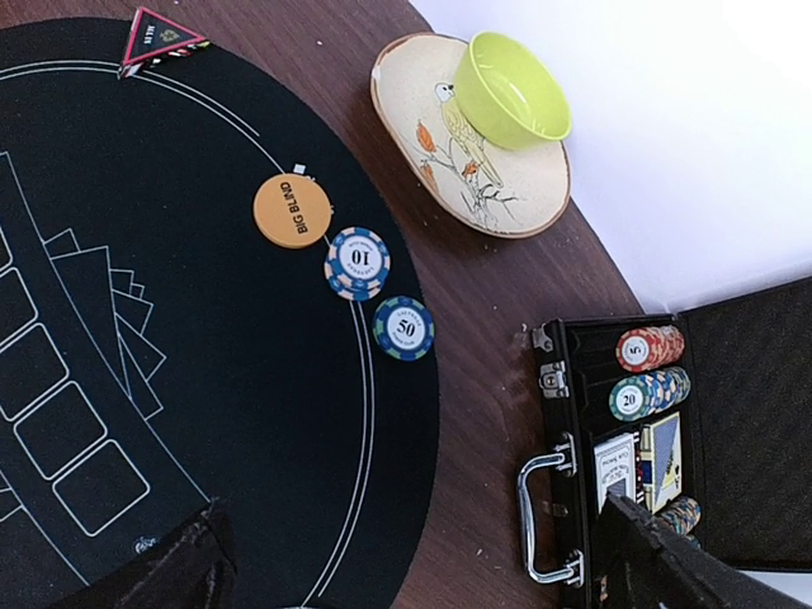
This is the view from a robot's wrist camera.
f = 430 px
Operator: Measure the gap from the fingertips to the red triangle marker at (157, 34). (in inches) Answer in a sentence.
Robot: From the end effector fingertips to the red triangle marker at (157, 34) it is 12.4 inches.
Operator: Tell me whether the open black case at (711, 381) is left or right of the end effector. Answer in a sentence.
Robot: In the photo, the open black case at (711, 381) is found to the right of the gripper.
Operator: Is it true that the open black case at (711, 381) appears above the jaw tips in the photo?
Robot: Yes.
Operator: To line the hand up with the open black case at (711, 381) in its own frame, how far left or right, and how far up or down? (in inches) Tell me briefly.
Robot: You'd move 12.3 inches to the right and 5.5 inches down.
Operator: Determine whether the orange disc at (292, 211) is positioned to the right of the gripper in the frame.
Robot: No
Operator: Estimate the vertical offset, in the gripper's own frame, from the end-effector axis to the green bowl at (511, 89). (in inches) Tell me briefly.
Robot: Shift 4.8 inches up.
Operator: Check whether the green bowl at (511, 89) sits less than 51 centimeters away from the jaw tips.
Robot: Yes
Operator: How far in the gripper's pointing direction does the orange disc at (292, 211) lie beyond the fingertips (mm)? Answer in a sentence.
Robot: The remaining forward travel before the fingers are even with the orange disc at (292, 211) is 186 millimeters.
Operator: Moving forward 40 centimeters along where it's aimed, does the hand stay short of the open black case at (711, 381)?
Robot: No
